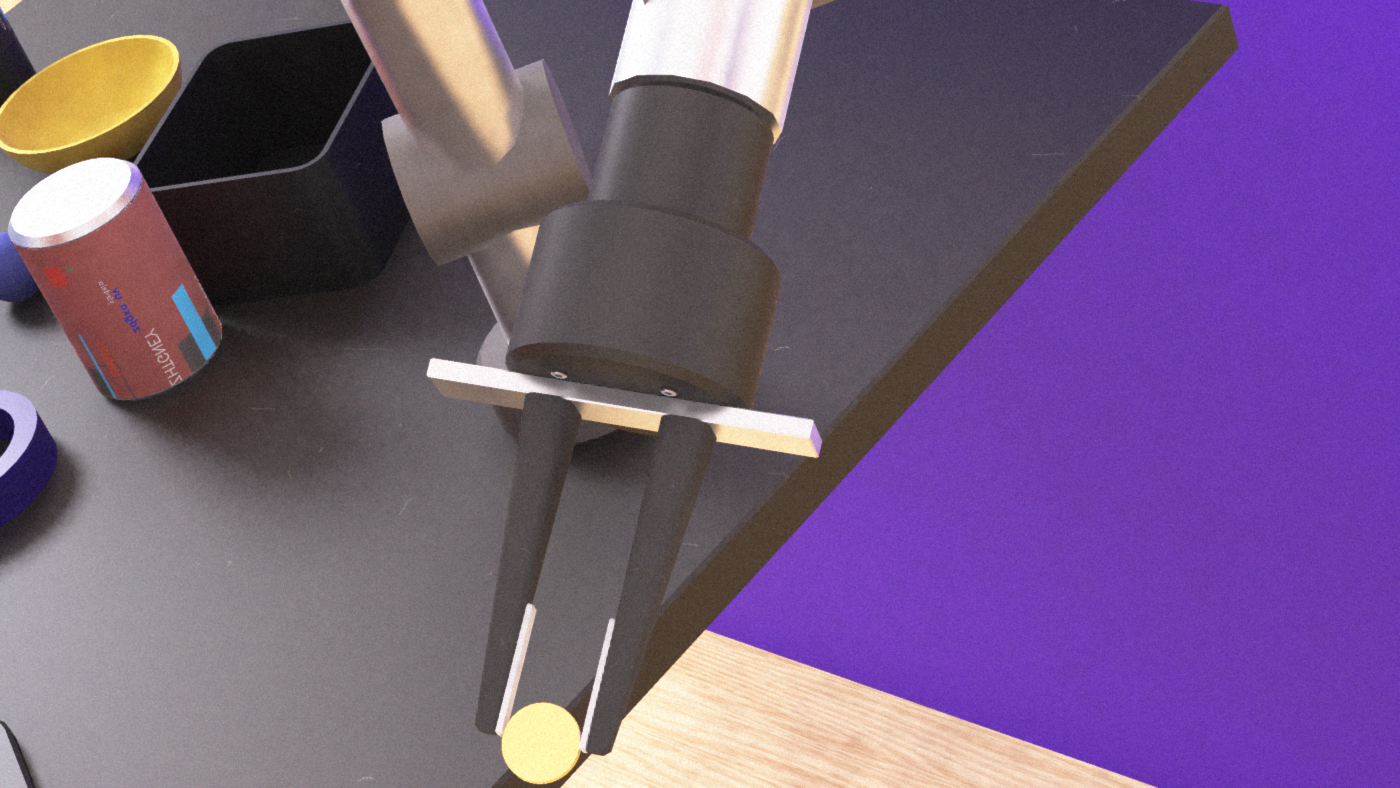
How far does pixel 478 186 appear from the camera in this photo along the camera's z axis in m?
1.255

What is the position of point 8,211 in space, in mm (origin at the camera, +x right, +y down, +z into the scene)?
(-416, -110, 1703)

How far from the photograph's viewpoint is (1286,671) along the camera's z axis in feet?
6.744

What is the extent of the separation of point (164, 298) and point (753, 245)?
68.4cm

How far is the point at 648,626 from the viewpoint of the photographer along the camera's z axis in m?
0.824

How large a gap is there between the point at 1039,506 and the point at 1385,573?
0.984 ft

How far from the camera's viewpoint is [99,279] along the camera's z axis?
143.6cm

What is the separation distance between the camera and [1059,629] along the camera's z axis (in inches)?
87.21

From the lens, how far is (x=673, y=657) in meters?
1.232

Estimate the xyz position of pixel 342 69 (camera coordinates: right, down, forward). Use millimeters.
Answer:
(-202, -183, 1596)

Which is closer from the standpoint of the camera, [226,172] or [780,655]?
[226,172]

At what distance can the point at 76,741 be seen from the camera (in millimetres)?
1280

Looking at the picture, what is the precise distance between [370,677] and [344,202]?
327mm

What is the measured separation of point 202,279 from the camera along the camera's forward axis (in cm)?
152.8

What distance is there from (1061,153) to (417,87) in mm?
349

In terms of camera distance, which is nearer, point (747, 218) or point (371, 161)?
point (747, 218)

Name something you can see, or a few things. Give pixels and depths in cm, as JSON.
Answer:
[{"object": "can", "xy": [116, 279], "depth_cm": 143.9}, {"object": "bowl", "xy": [91, 104], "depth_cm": 175.4}]

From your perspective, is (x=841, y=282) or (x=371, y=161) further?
(x=371, y=161)
